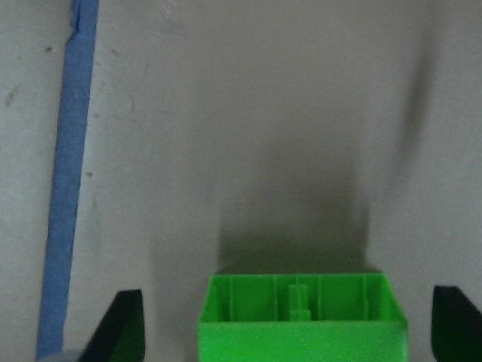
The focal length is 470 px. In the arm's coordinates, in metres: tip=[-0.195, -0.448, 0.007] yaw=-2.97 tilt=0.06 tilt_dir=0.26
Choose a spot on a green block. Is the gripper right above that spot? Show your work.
Green block: at (301, 340)
Going straight down, the gripper lands at: (286, 302)
Error right in the image ~ 0.005 m
Error up in the image ~ -0.002 m
Image right, in the arm's axes = (cos(yaw), sin(yaw)) = (cos(-2.97), sin(-2.97)) = (-0.985, -0.171)
Image up, in the arm's axes = (-sin(yaw), cos(yaw)) = (0.171, -0.985)
Move = error right * image right + error up * image up = 0.005 * (-0.985, -0.171) + (-0.002) * (0.171, -0.985) = (-0.005, 0.001) m
Target = tip + move = (-0.195, -0.448) + (-0.005, 0.001) = (-0.200, -0.447) m
Length of the move = sqrt((-0.005)**2 + 0.001**2) = 0.005 m
Lined up (within 0.02 m)? 0.005 < 0.02, so yes
